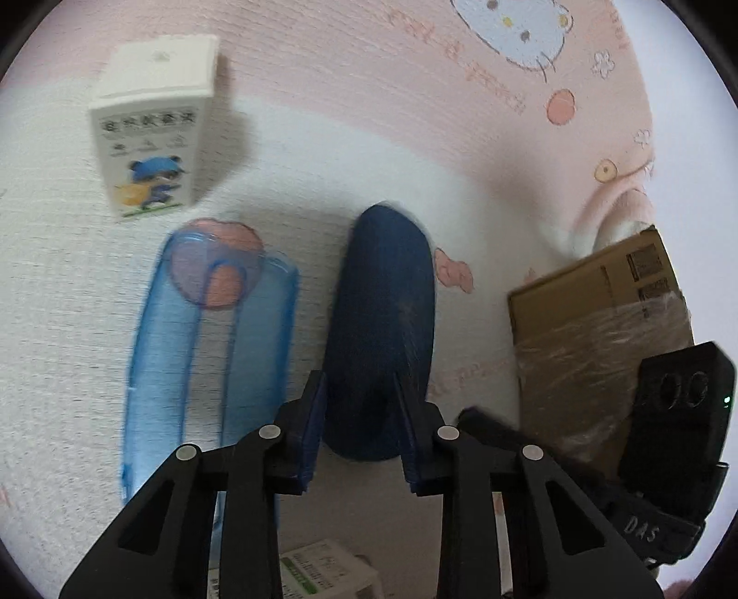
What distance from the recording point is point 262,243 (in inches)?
5.89

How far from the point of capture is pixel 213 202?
13.9cm

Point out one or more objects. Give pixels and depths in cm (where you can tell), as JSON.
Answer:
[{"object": "blue cartoon bear", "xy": [152, 133]}, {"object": "clear blue plastic case", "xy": [260, 353]}, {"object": "dark blue denim pouch", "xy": [383, 331], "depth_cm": 13.9}, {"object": "brown cardboard box", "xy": [600, 322], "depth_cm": 19.2}]

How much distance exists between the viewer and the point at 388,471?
15.3 cm

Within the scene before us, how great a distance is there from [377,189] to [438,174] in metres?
0.10

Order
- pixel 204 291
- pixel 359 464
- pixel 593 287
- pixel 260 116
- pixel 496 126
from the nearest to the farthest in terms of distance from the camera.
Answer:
pixel 204 291
pixel 359 464
pixel 260 116
pixel 593 287
pixel 496 126

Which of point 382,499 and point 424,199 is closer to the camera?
point 382,499

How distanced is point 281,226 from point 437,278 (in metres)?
0.13

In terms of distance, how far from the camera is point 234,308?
130 millimetres

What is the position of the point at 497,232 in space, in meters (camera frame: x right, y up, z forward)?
(0.164, 0.094, 0.317)

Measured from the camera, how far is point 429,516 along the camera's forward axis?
0.517ft

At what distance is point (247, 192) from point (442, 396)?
19.1cm

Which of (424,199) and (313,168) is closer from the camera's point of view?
(313,168)

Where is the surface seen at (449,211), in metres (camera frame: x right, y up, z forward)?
(0.085, 0.097, 0.267)

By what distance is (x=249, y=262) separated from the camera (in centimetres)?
14.2

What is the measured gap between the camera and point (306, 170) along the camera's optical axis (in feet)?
0.60

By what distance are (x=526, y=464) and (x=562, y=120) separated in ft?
1.32

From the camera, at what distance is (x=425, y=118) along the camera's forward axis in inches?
9.08
